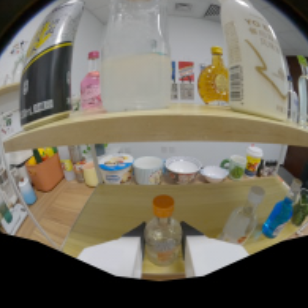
[request] How distant is the white cup at (149, 169) from pixel (119, 157)?
[reply] around 15.8 cm
[request] How distant is the small pink bottle at (92, 81) from the orange cap at (163, 207)?
[reply] around 18.7 cm
[request] How distant is the orange basket at (46, 171) from the printed tub at (115, 169)?
[reply] around 34.3 cm
[request] How distant is the smaller bowl at (215, 172) from the light wooden tabletop at (117, 209)?
[reply] around 48.6 cm
[request] How distant is pixel (115, 51) from the amber syrup bottle at (214, 78)?
[reply] around 14.6 cm
[request] How distant is the light wooden shelf at (165, 125) from pixel (155, 166)?
[reply] around 50.8 cm
[request] Is the white cup at (149, 169) farther from the camera than the orange cap at (163, 207)? (Y/N)
[reply] Y
[request] The amber syrup bottle at (214, 78) vs the light wooden tabletop at (117, 209): is the first one farther from the camera? (Y/N)
[reply] N
